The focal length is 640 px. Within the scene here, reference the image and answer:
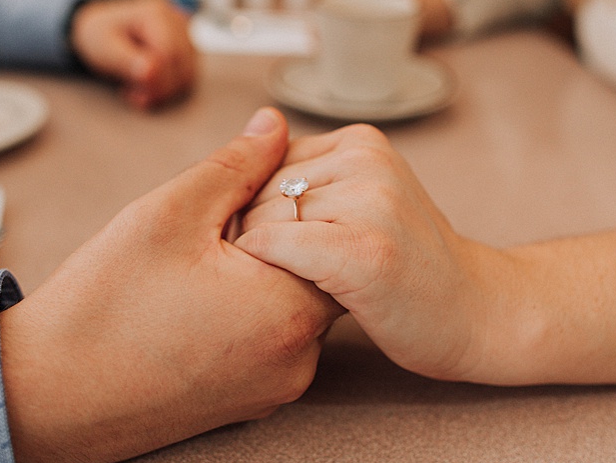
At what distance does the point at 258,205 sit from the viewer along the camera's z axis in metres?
0.42

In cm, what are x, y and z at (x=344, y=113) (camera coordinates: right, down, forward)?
(4, -13, 69)

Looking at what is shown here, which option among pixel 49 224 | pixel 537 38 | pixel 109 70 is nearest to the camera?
pixel 49 224

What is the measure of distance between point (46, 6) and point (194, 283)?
68 centimetres

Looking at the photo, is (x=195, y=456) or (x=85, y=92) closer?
(x=195, y=456)

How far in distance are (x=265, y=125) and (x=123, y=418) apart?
0.23m

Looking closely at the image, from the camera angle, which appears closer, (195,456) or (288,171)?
(195,456)

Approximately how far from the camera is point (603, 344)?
395 millimetres

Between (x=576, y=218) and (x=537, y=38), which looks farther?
(x=537, y=38)

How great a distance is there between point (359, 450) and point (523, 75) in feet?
2.22

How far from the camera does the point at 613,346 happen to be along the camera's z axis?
1.30ft

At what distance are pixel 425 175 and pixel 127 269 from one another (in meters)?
0.35

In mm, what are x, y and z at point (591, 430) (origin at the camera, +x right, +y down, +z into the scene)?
(164, 115, 374)

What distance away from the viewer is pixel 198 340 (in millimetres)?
339

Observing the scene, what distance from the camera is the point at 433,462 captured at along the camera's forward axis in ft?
1.14

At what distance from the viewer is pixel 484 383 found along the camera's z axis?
396 mm

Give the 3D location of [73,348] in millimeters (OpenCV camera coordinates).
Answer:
(-122, 61, 332)

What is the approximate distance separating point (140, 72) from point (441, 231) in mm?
468

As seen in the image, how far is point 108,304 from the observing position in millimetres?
341

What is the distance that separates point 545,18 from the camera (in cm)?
111

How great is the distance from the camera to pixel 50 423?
1.05 feet

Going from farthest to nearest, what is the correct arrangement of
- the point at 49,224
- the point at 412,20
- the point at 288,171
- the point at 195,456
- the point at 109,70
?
1. the point at 109,70
2. the point at 412,20
3. the point at 49,224
4. the point at 288,171
5. the point at 195,456

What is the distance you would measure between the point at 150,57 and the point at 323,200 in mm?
452
